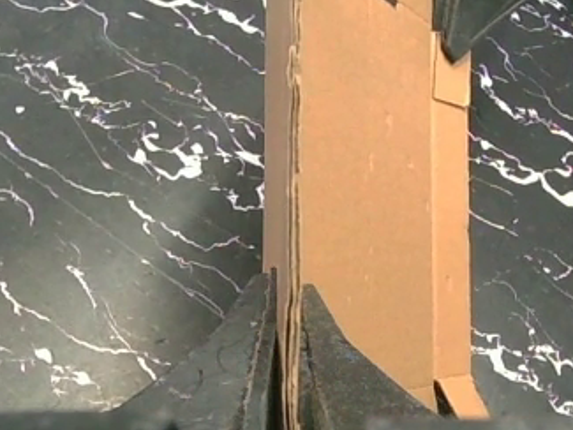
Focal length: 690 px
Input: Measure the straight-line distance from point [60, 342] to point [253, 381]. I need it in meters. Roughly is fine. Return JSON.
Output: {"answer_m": 0.28}
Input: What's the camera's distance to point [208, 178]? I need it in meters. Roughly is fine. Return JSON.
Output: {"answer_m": 0.40}
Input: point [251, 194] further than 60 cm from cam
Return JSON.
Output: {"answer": false}
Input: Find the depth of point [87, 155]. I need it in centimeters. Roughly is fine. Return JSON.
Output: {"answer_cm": 39}
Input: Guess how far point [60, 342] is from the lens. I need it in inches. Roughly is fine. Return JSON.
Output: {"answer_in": 13}
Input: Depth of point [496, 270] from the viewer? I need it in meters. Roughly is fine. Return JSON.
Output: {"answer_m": 0.42}
